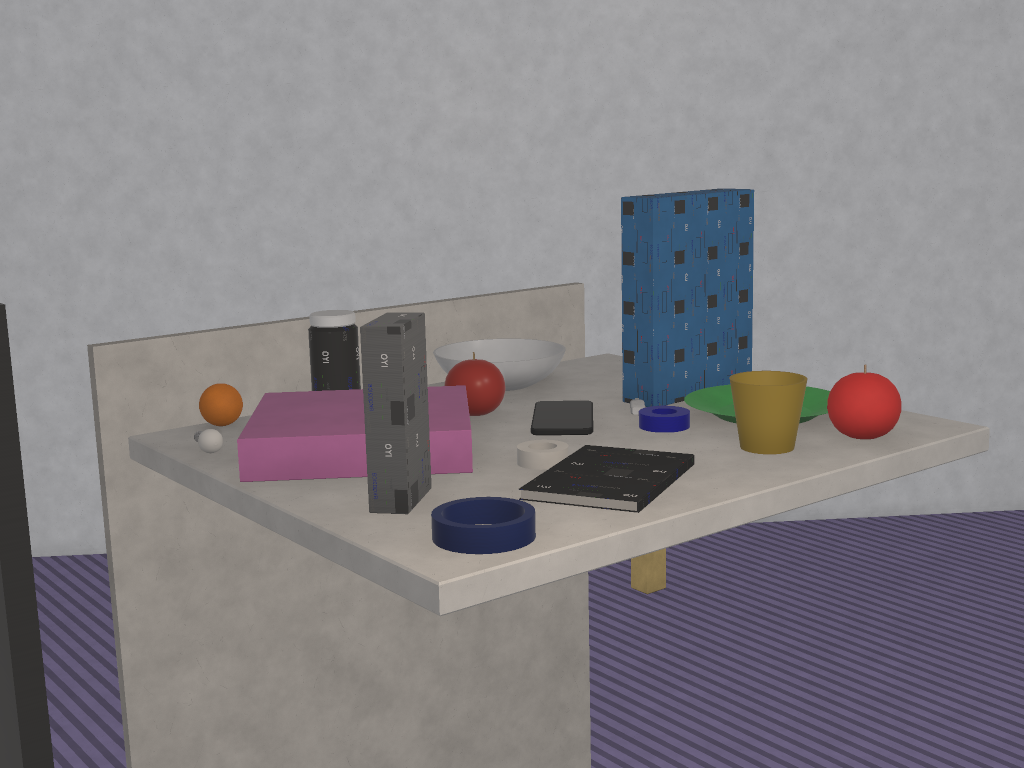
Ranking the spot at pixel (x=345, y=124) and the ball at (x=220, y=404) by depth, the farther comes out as the spot at pixel (x=345, y=124).
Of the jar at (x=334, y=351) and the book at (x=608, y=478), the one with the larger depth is the jar.
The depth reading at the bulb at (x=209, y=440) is 1.49 m.
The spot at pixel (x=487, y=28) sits 3.70 m from the camera.
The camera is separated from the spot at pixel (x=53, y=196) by 3.71 m.
